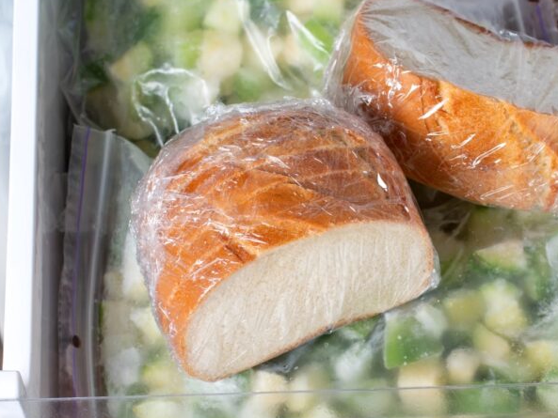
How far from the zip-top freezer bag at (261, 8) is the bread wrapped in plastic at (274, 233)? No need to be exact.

about 16 centimeters

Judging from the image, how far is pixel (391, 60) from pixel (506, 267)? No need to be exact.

about 11 centimeters

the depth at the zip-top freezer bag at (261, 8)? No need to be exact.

about 66 centimeters

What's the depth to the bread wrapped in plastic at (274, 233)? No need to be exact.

about 53 centimeters

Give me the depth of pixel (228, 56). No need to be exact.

about 66 centimeters

